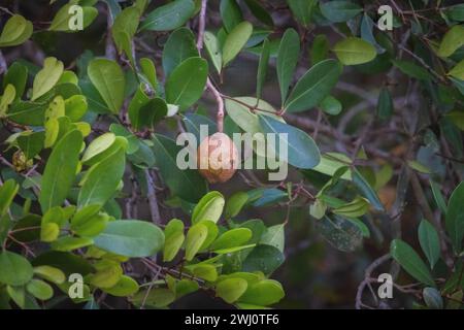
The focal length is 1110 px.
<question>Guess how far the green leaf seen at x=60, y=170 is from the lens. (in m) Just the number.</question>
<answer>0.750</answer>
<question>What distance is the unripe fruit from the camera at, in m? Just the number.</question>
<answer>0.814</answer>
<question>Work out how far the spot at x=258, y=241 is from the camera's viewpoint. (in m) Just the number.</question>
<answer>0.881</answer>
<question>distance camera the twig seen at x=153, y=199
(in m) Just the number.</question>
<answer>0.956</answer>
